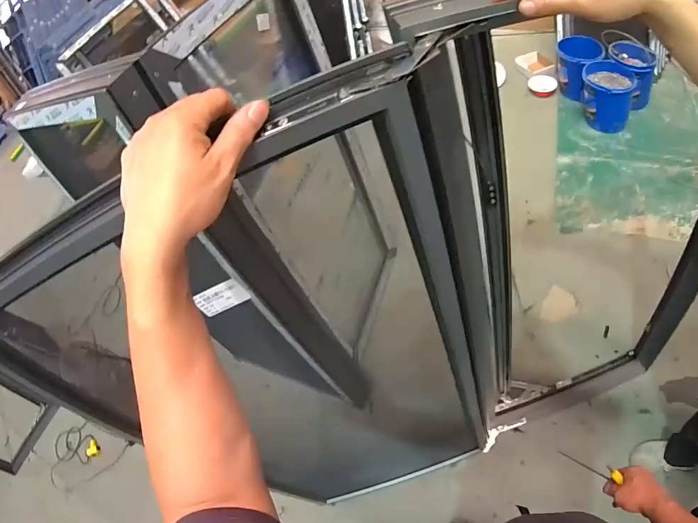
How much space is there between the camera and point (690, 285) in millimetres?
832

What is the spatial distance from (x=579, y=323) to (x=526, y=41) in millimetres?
1921

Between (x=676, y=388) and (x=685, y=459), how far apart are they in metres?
0.382

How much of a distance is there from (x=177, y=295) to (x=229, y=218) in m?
0.606

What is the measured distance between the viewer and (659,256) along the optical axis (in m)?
1.496

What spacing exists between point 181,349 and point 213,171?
5.17 inches

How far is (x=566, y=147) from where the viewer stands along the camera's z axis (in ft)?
6.379

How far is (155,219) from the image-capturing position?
0.921 feet

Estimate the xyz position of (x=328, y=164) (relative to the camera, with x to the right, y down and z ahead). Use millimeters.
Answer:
(-64, -297, 1303)

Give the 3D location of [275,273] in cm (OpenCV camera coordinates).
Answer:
(-17.2, 2.9, 100.7)

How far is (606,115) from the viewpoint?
5.862 ft

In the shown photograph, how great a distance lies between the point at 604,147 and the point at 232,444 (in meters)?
2.240

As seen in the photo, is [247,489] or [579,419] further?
[579,419]

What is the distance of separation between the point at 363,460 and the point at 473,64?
128.5 cm

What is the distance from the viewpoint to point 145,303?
290 millimetres

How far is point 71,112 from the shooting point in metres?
0.607

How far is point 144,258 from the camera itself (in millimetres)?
284

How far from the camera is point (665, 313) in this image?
0.978m

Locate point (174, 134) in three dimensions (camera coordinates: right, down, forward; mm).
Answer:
(-125, -90, 282)
